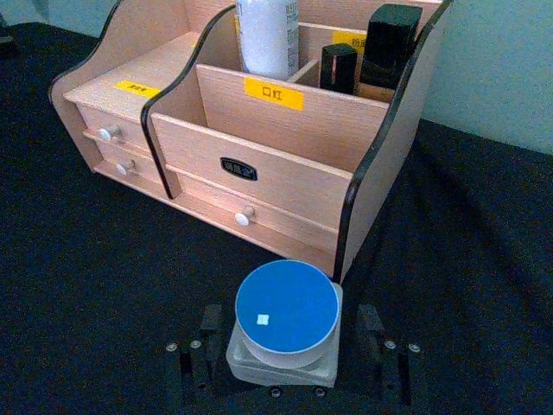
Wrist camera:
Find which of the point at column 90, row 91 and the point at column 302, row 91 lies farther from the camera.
the point at column 90, row 91
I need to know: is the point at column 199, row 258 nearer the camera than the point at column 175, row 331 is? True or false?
false
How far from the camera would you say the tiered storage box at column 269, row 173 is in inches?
8.8 inches
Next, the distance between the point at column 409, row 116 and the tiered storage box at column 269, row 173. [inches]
4.7 inches
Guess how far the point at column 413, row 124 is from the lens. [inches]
11.4 inches
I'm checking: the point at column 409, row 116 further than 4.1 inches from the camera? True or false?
true
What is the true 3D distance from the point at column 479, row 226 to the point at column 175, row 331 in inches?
9.6 inches
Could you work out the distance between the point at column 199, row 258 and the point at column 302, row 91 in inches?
5.9 inches
